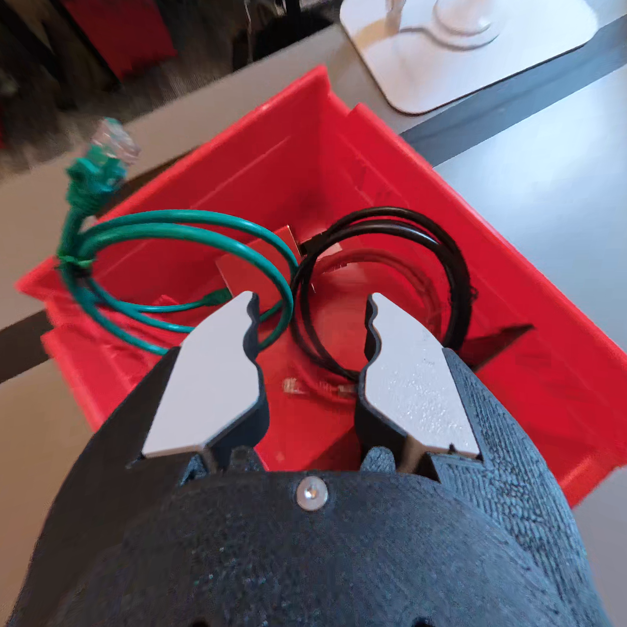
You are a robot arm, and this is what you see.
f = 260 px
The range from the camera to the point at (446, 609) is 38 millimeters.
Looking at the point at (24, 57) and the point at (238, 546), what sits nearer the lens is the point at (238, 546).
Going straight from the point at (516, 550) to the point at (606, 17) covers 490 millimeters.
